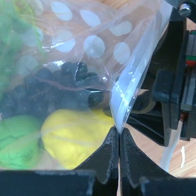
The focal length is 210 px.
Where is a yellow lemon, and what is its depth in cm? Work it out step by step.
Location: (68, 136)
Edge pixels: (50, 155), (96, 109)
Size in pixels = √((96 - 50)² + (155 - 109)²) = 65 px
True size ≈ 7.2 cm
Depth = focal length × true size / size in pixels = 210 × 7.2 / 65 = 23.3 cm
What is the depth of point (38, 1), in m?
0.260
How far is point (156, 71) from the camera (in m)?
0.196
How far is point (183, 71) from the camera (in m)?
0.139
